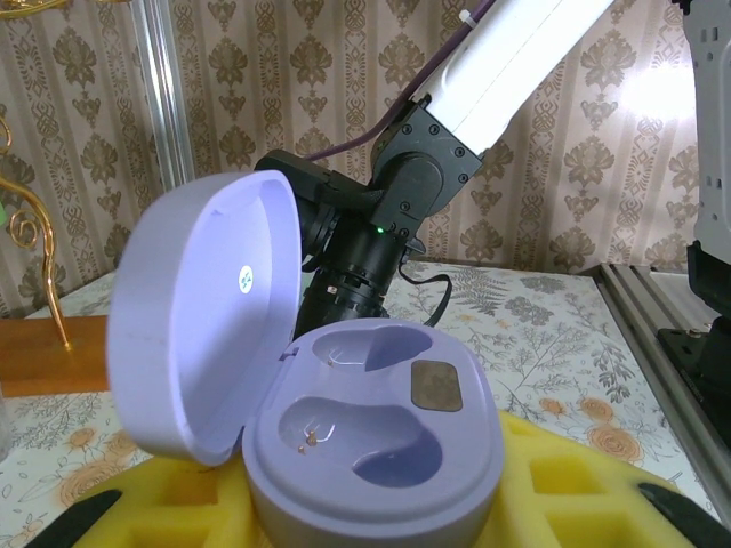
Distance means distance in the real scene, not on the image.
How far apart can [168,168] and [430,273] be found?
49.5cm

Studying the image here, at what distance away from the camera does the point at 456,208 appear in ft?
2.364

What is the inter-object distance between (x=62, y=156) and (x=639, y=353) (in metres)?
0.752

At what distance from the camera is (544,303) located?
57.8cm

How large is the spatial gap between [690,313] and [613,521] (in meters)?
0.609

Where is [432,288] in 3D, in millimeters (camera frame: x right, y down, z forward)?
(87, 19, 618)

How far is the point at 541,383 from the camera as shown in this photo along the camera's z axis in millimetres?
429

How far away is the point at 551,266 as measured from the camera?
72.1cm

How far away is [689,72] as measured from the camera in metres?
0.578

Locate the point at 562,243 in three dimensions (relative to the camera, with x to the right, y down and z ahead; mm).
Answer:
(306, -49, 703)

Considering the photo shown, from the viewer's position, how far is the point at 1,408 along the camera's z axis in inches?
14.40

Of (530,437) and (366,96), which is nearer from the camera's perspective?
(530,437)

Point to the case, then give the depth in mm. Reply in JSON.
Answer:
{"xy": [463, 445], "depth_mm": 70}

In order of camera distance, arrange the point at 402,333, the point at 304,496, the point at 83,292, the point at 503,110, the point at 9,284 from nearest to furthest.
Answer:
1. the point at 304,496
2. the point at 402,333
3. the point at 503,110
4. the point at 9,284
5. the point at 83,292

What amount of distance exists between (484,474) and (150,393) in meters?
0.049

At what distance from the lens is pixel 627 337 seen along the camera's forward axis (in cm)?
50.4

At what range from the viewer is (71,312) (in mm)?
554

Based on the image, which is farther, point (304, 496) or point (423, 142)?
point (423, 142)
